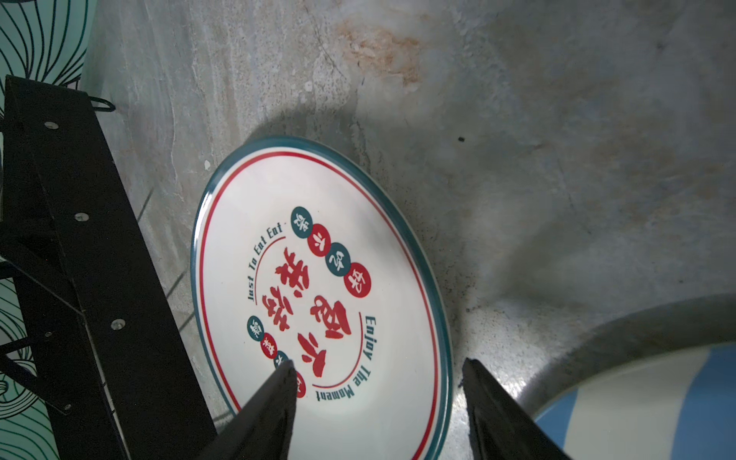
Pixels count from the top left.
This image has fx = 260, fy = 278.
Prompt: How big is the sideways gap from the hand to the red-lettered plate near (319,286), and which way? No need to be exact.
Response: left: 3 centimeters

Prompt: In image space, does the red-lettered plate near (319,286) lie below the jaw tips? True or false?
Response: false

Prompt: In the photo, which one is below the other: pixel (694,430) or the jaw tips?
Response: pixel (694,430)

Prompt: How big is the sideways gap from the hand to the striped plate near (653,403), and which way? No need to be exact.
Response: right: 9 centimeters

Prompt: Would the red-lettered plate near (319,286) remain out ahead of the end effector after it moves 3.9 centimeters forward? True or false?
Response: true

